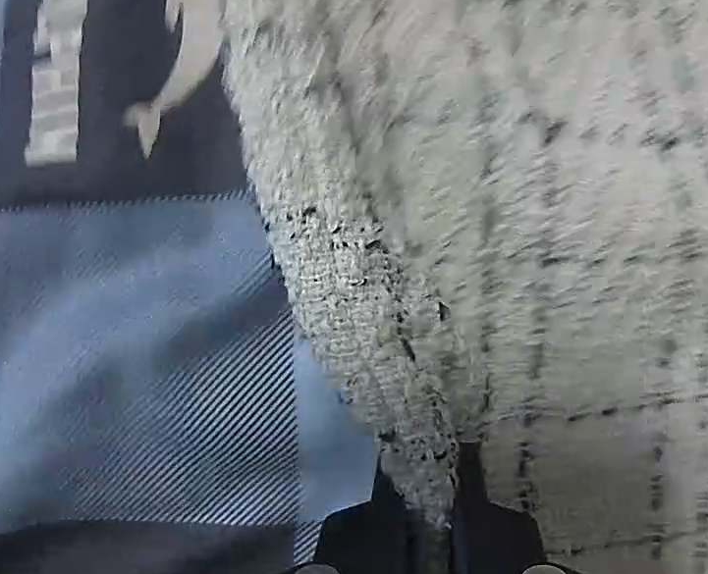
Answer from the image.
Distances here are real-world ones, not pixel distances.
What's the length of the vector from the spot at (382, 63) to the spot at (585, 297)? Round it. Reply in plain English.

My estimate is 7 cm.

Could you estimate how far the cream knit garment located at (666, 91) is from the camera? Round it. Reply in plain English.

The cream knit garment located at (666, 91) sits about 12 cm away.

